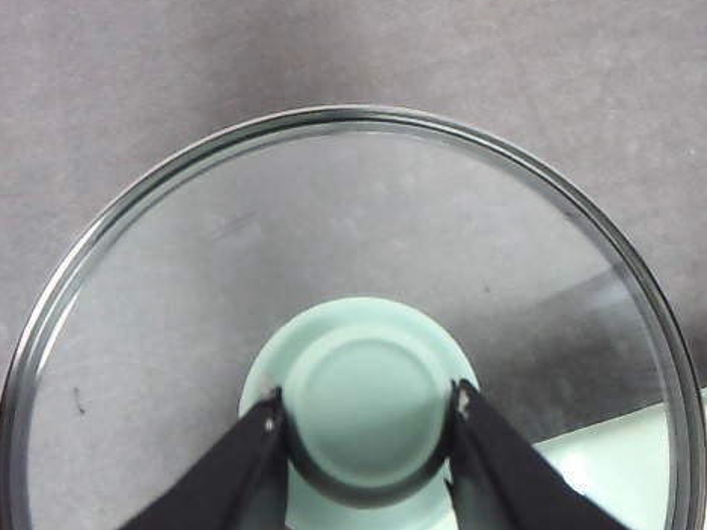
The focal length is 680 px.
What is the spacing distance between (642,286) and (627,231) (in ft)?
0.841

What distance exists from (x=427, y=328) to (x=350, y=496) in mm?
31

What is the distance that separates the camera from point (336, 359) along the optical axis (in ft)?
0.374

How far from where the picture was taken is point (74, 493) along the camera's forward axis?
1.180 feet

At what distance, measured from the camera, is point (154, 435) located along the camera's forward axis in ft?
1.208

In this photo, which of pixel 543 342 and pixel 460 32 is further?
pixel 460 32

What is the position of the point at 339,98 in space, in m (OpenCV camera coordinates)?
(-0.008, -0.104, 0.425)

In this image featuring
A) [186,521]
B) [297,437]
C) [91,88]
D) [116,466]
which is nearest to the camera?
[186,521]

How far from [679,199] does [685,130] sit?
47 mm

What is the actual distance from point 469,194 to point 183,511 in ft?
1.117

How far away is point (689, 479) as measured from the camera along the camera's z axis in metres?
0.153

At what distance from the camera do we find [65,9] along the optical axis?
438 millimetres

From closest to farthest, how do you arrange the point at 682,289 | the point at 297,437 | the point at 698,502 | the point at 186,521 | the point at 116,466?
the point at 186,521 < the point at 297,437 < the point at 698,502 < the point at 116,466 < the point at 682,289

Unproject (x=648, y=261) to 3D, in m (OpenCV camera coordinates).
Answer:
(0.172, -0.002, 0.397)

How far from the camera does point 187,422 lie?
1.215ft

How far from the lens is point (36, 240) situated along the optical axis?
0.396 meters

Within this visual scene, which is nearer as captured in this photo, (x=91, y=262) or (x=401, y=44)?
(x=91, y=262)

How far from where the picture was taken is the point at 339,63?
43.1cm

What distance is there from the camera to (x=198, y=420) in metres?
0.371

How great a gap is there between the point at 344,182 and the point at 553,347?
153 mm

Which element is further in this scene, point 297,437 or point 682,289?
point 682,289

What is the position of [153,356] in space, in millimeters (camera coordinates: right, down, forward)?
(-110, 50, 380)

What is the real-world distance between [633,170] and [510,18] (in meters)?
0.128
